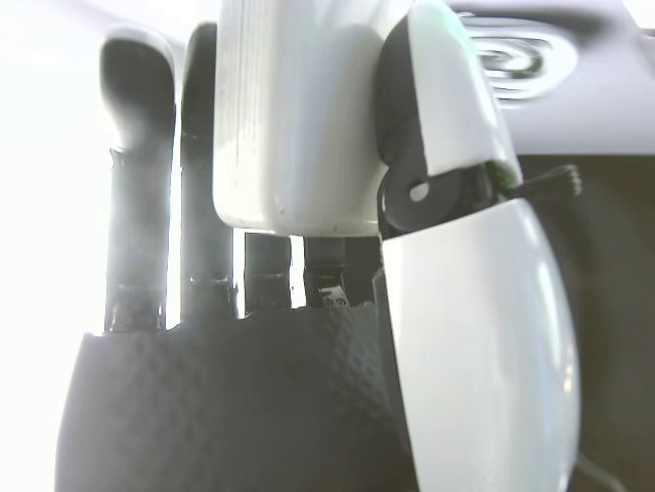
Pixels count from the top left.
**Could you estimate how far the surface at <492, 16> is from the camera (cm)? Tell me briefly.**
It's roughly 22.1 cm from the lens.

